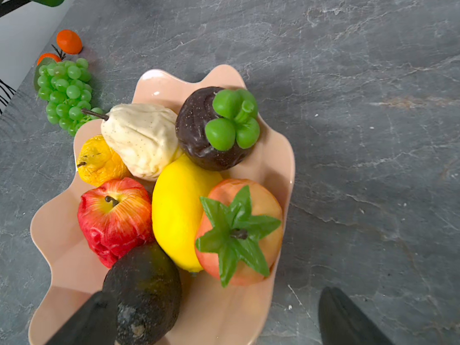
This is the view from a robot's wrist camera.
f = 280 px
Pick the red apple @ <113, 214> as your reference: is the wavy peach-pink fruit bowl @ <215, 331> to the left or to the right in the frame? right
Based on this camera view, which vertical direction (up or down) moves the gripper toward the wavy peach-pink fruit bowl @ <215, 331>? down
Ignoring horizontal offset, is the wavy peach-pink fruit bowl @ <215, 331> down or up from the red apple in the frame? down
